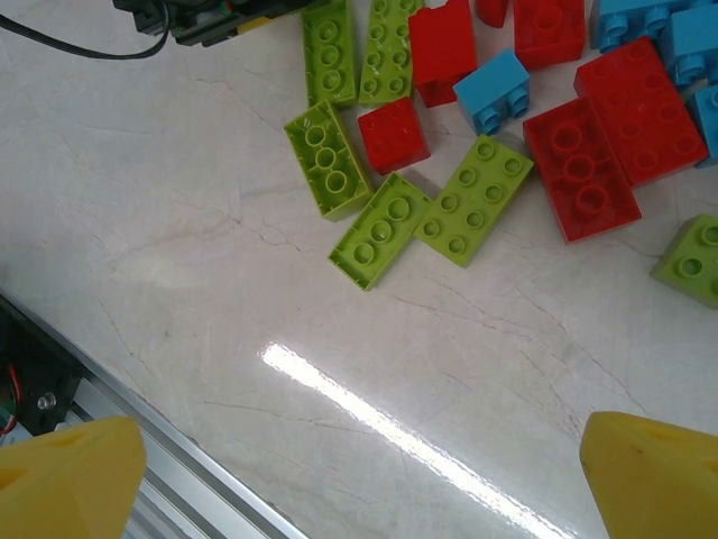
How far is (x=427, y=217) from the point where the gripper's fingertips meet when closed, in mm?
160

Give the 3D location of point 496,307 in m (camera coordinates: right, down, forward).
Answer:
(0.077, 0.019, 0.238)

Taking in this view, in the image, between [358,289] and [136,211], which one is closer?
[358,289]

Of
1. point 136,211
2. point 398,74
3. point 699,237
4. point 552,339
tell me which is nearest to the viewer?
point 699,237

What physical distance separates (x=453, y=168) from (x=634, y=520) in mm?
201

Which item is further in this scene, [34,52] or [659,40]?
[34,52]

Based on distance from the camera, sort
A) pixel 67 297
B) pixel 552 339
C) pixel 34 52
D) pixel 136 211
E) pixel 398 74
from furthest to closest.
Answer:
pixel 34 52, pixel 67 297, pixel 136 211, pixel 398 74, pixel 552 339

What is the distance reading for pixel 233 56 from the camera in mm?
310

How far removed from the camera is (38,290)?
37.1cm

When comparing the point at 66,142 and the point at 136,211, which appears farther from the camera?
the point at 66,142

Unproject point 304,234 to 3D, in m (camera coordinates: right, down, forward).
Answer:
(-0.031, -0.024, 0.282)

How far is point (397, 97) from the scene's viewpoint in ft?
0.833

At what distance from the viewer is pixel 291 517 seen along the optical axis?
0.275 metres

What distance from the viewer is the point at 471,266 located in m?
0.244

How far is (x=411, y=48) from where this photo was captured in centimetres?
23.1

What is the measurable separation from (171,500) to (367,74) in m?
0.315

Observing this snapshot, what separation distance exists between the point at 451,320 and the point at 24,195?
38.3 centimetres

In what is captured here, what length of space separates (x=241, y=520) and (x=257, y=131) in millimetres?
259

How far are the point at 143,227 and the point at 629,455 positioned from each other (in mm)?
336

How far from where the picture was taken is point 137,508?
319 mm

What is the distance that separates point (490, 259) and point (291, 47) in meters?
0.192

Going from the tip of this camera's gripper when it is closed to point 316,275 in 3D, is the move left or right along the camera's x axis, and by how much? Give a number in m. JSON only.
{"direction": "left", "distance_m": 0.025}

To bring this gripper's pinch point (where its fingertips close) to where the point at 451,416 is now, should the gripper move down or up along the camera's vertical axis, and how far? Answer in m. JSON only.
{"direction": "down", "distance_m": 0.045}

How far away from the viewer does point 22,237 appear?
0.382 m

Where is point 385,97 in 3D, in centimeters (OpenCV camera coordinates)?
(1.8, -10.2, 25.7)

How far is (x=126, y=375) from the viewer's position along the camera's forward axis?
33.0cm

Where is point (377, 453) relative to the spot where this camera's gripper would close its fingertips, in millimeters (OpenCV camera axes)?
(12, 71, 164)
